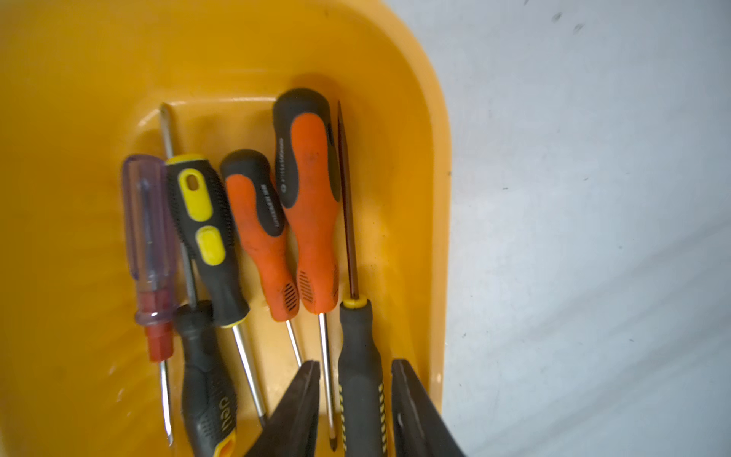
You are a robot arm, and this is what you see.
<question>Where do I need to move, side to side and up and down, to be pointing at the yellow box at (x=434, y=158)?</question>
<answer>Right by 25 millimeters and up by 70 millimeters</answer>
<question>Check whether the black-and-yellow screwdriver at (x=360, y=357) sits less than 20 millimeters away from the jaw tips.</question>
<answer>No</answer>
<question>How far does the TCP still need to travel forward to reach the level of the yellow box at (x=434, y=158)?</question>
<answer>21 millimeters</answer>
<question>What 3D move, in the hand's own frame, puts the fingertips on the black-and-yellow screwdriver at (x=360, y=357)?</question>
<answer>Right by 2 millimeters, down by 30 millimeters and forward by 31 millimeters</answer>
